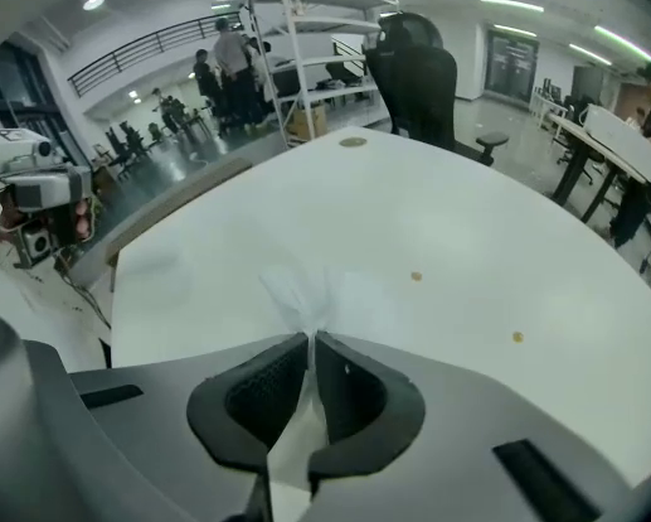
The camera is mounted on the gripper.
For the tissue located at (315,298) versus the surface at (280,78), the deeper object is the surface at (280,78).
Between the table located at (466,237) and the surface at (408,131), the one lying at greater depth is the surface at (408,131).
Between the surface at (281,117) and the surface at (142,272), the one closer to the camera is the surface at (142,272).
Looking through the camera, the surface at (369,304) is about 16 cm away.
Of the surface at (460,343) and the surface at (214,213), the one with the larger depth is the surface at (214,213).
